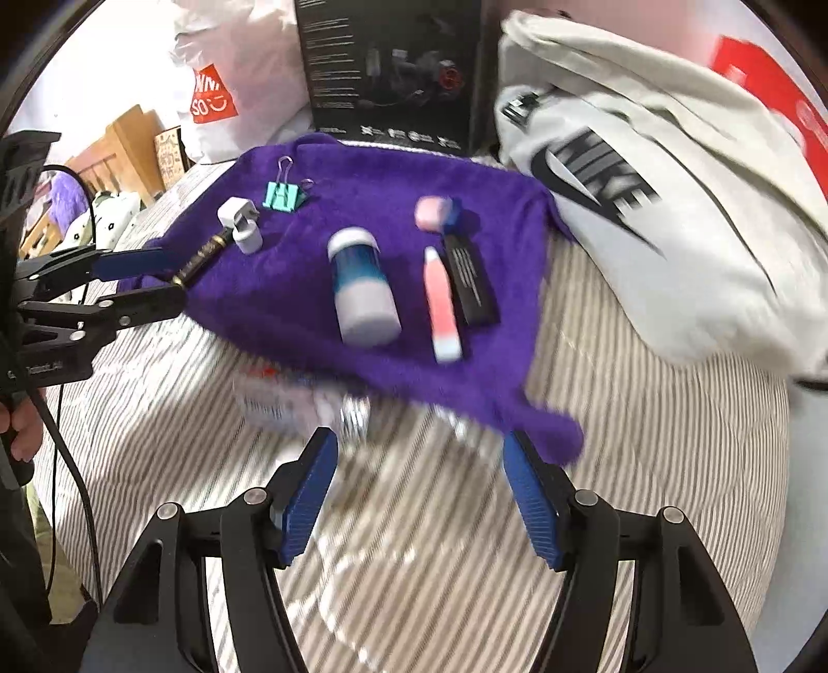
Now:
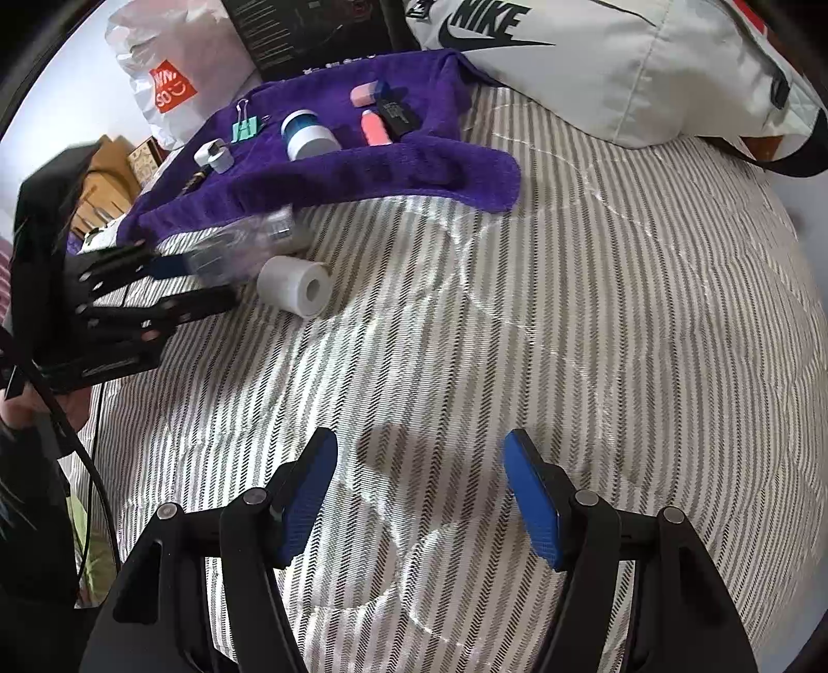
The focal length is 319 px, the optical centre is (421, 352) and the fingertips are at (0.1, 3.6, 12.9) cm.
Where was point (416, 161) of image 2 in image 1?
[491, 415]
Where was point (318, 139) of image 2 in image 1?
[375, 315]
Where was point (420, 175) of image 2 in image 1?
[487, 422]
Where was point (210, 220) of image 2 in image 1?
[226, 333]
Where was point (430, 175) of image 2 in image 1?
[497, 427]
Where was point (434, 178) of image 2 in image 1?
[500, 429]
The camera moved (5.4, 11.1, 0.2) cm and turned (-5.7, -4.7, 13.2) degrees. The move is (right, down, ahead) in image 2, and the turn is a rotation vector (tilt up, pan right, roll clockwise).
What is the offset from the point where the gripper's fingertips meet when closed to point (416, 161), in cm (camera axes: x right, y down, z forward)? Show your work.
In image 1: (491, 415)
Lens distortion: too large to triangulate
Depth by eye ≈ 15.1 cm
Right of the camera ≈ -0.2 cm
Down from the camera ≈ -10.4 cm
From the fingertips = (right, down, depth) − fingertips = (-0.2, -10.4, 15.1) − (0.1, 3.6, 12.9) = (-0.3, -14.0, 2.2) cm
Would closing now pinch that exact spot? no
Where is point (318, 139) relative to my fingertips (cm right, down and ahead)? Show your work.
In image 1: (375, 315)
Lens distortion: too large to triangulate
Depth by eye ≈ 17.1 cm
Right of the camera ≈ -6.9 cm
Down from the camera ≈ -14.3 cm
From the fingertips = (right, down, depth) − fingertips = (-6.9, -14.3, 17.1) − (0.1, 3.6, 12.9) = (-7.0, -17.9, 4.2) cm
Would closing now pinch that exact spot? no
